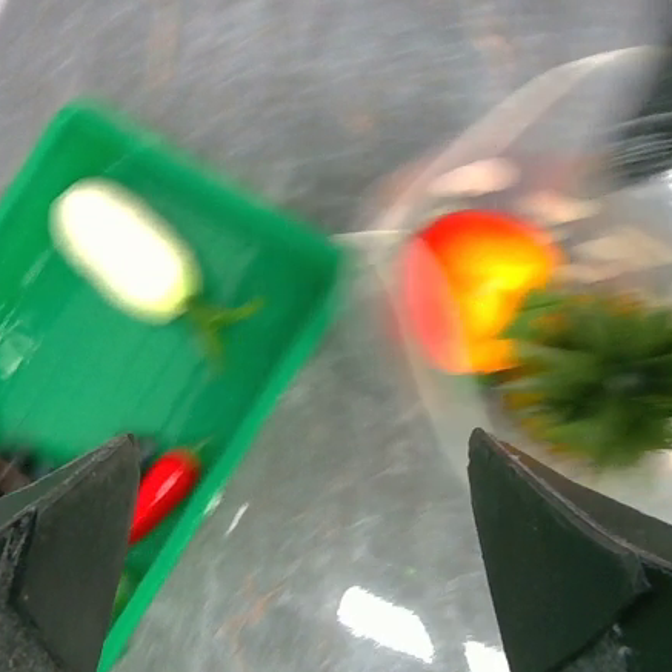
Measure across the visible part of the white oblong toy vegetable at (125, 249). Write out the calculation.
True span ≈ 14.8 cm
Edge pixels: (62, 194), (216, 330)
Span in the image = √((216 − 62)² + (330 − 194)²) = 205 px
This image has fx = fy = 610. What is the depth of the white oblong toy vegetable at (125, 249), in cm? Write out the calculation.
Distance = focal length × true span ÷ span in the image = 610 × 14.8 ÷ 205 = 44.0 cm
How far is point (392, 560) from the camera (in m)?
0.415
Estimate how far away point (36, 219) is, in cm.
44.2
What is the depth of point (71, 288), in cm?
46.9
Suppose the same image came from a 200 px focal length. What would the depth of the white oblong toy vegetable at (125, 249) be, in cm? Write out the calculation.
Distance = focal length × true span ÷ span in the image = 200 × 14.8 ÷ 205 = 14.4 cm
